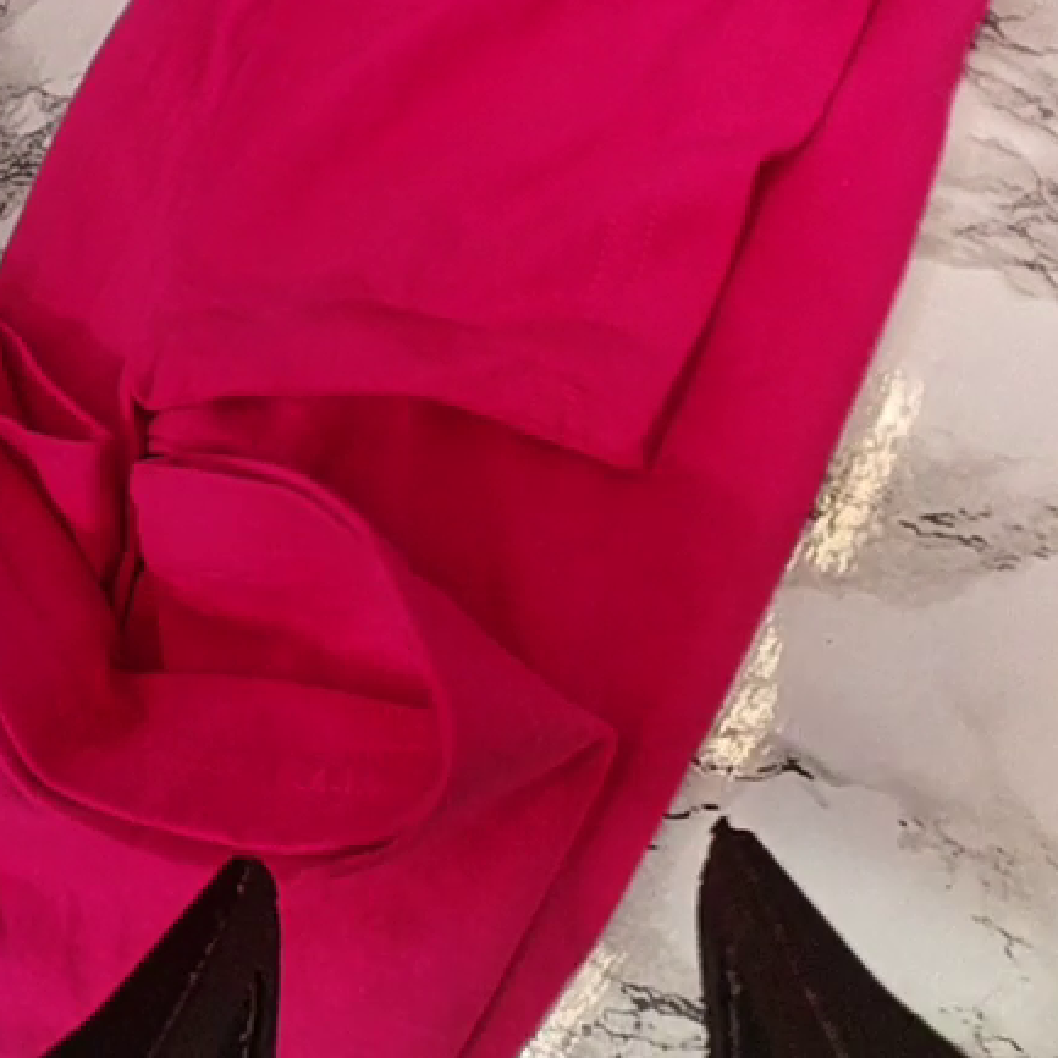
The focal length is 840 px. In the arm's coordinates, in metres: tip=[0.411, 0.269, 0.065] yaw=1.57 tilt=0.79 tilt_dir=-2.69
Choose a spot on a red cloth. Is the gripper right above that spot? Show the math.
Red cloth: pixel (482, 406)
Where the gripper would land: (570, 839)
Gap right in the picture: about -0.012 m
Gap up in the picture: about 0.074 m
Picture right, in the arm's axes = (cos(yaw), sin(yaw)) = (cos(1.57), sin(1.57)) = (0.001, 1.000)
Picture up, in the arm's axes = (-sin(yaw), cos(yaw)) = (-1.000, 0.001)
Move = gap right * picture right + gap up * picture up = -0.012 * (0.001, 1.000) + 0.074 * (-1.000, 0.001) = (-0.074, -0.012) m
New position = tip + move = (0.411, 0.269) + (-0.074, -0.012) = (0.337, 0.257) m
Length of the move = sqrt((-0.074)^2 + (-0.012)^2) = 0.075 m
Lined up (within 0.02 m)? 0.075 >= 0.02, so no
